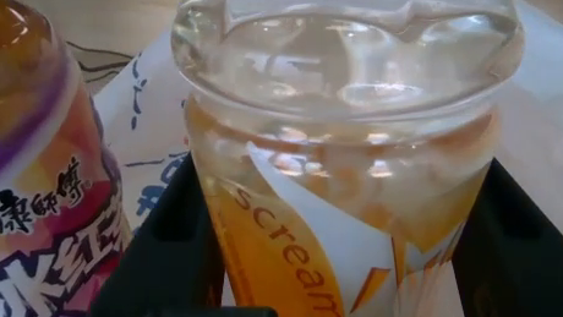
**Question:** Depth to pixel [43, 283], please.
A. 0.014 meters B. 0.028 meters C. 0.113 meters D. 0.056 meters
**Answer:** C

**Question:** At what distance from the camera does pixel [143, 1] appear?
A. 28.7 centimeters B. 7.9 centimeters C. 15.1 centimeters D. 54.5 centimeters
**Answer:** D

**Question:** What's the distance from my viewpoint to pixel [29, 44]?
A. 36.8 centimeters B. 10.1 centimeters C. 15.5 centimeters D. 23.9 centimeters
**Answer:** B

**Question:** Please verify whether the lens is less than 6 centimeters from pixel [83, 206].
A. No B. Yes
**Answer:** A

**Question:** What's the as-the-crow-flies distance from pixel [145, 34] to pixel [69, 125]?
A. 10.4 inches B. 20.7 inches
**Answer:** B

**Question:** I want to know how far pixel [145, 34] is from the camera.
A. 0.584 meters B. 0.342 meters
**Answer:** A

